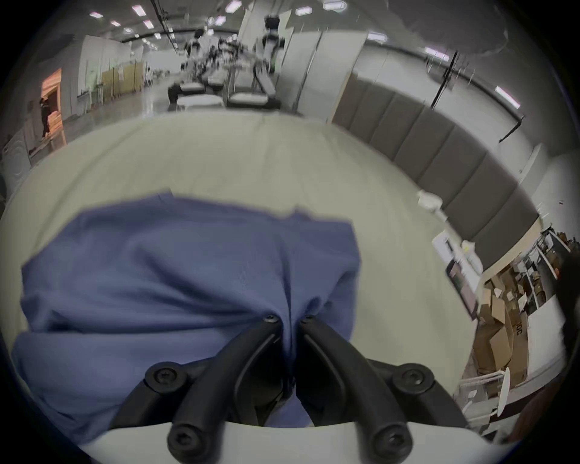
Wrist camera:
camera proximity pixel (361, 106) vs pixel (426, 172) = pixel (426, 172)
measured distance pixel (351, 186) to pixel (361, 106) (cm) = 67.5
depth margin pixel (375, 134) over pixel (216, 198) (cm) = 44.4
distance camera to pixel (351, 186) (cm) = 37.9
